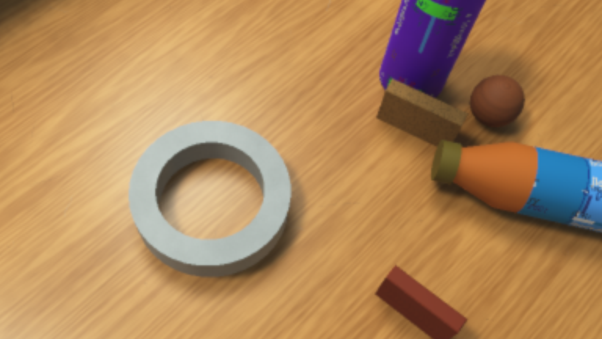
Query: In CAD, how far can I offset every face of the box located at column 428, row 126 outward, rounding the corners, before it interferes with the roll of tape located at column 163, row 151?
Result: 92 mm
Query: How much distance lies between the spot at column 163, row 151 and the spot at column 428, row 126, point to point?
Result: 198 mm
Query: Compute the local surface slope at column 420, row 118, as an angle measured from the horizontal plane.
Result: 90°
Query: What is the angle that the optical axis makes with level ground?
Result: 61°
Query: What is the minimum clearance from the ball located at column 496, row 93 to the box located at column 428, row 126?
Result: 19 mm
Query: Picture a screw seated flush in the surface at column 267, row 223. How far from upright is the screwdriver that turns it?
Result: 0°
